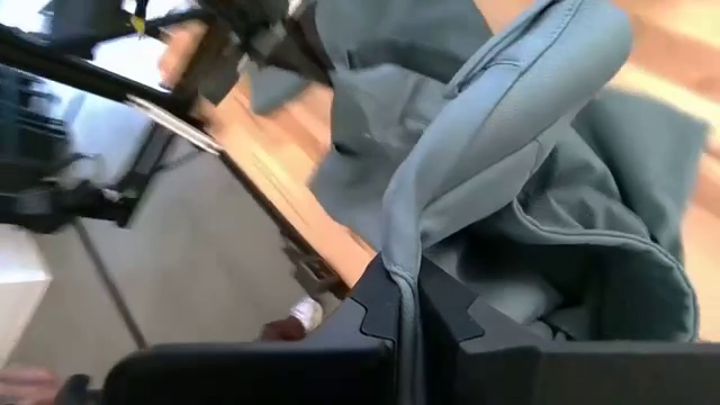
1. What distance separates the surface at <235, 307> from the surface at <77, 246>? Reply in plain English.
It comes to 143 centimeters.
2. The surface at <160, 378> is less than 2.2 centimeters from camera, true?
no
3. What depth would a depth sensor at the camera report for the surface at <235, 307>? Reply in plain English.
About 157 centimeters.
4. Estimate depth: the surface at <162, 209>. Reply in plain English.
Around 188 centimeters.
5. Could you check which is nearer to the camera, the surface at <398, 249> or the surface at <77, 246>? Reply in plain English.
The surface at <398, 249> is the nearer one.
6. What is the distance between the camera and the surface at <12, 323>? Reply in plain English.
234 centimeters.
7. How far away does the surface at <59, 259> sit from the point where this was shot? Reply in plain English.
I'd estimate 235 centimeters.
